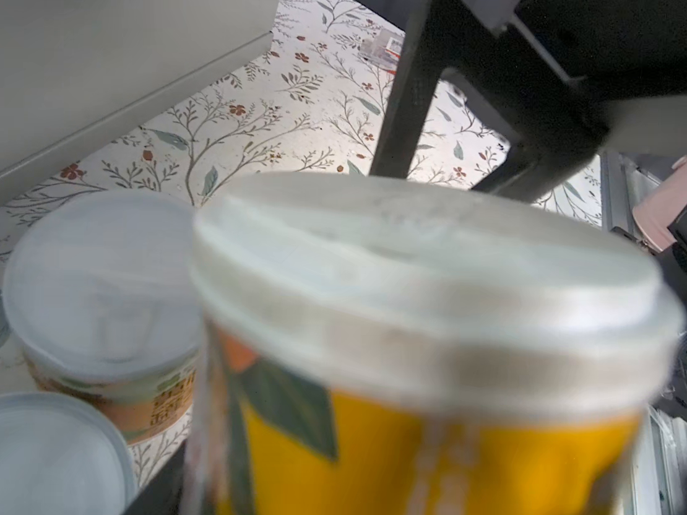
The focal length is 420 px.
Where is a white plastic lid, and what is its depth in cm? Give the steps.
Pixel: (98, 298)
Edges: (92, 194), (107, 381)
Size in the image = sqrt((107 - 92)^2 + (381 - 194)^2) = 188 px
True size: about 7.0 cm
Depth = focal length * true size / size in the image = 420 * 7.0 / 188 = 15.6 cm
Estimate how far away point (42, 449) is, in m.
0.14
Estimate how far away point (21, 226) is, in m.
0.24
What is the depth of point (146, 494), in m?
0.07
